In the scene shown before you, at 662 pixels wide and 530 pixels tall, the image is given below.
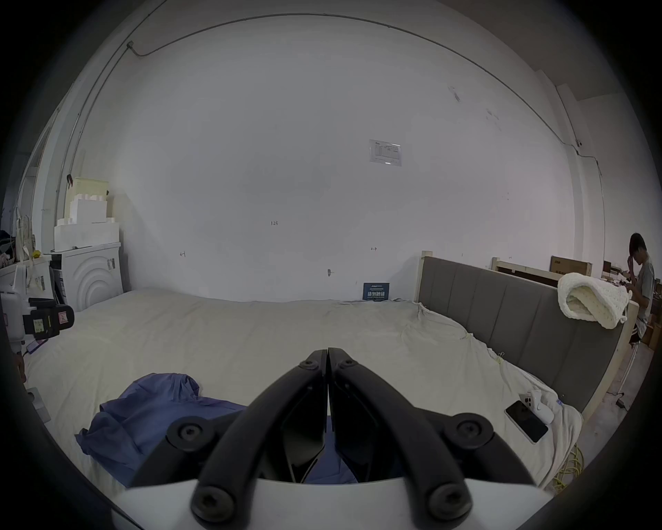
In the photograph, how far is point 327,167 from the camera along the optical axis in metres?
1.091

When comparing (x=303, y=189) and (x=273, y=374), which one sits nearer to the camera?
(x=273, y=374)

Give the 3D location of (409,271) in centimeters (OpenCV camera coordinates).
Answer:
(52.2, 4.2, 125.2)

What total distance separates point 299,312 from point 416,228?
0.904m

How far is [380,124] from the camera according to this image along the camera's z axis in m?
1.072

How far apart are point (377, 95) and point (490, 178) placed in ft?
3.762

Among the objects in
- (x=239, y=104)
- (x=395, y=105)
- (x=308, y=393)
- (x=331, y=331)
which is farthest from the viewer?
(x=395, y=105)

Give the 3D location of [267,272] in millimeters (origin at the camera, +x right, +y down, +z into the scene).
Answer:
(-389, 42, 1145)

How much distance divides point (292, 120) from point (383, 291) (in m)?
1.262

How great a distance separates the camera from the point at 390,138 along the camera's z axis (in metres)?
1.096

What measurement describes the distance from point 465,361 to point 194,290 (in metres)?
1.499

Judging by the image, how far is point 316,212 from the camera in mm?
1127

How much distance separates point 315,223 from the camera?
113.7 cm

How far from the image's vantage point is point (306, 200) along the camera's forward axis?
3.642ft

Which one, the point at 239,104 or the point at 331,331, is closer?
the point at 331,331

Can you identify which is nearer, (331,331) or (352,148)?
(331,331)

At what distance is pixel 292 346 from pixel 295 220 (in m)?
0.730

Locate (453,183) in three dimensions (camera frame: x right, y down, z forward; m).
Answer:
(0.903, -0.609, 1.187)

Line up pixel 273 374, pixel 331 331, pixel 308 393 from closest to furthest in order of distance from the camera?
pixel 308 393, pixel 273 374, pixel 331 331

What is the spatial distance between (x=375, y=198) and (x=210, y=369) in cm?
118.9

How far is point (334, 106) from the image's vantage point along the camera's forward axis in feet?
3.348

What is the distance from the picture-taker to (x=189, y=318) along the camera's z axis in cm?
75.1

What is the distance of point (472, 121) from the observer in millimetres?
1108
